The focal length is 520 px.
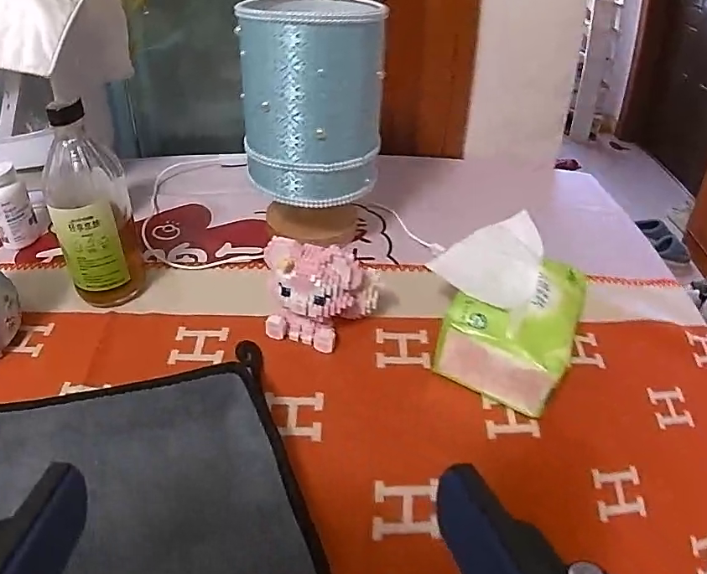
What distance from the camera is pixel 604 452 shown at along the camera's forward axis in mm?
368

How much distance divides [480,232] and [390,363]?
0.467 ft

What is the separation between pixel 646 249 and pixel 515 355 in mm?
368

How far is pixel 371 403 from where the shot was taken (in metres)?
0.39

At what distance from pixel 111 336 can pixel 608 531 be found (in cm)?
44.5

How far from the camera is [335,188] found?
1.546ft

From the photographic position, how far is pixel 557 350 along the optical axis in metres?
0.37

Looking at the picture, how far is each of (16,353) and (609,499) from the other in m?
0.52

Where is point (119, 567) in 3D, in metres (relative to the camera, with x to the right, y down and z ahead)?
(-0.138, 0.173, 0.256)

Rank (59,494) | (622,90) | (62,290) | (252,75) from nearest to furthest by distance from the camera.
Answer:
(59,494), (252,75), (62,290), (622,90)

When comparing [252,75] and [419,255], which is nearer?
[252,75]

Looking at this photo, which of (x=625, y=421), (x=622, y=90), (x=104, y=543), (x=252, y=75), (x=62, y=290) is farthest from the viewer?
(x=622, y=90)

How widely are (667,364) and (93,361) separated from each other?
545mm

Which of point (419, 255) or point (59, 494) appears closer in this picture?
point (59, 494)

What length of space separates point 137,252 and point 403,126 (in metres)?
0.43

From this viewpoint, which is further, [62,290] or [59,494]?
[62,290]

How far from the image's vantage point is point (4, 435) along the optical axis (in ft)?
1.04

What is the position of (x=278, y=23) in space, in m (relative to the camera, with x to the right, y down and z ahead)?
(-0.053, -0.217, 0.378)

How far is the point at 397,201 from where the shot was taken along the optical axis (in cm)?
62.1

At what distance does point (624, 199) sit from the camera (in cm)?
228.5

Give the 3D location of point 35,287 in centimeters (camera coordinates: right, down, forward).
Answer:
(-33.0, -0.5, 46.3)

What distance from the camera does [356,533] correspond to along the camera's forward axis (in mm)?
309

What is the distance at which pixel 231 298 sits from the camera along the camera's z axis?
1.540 feet
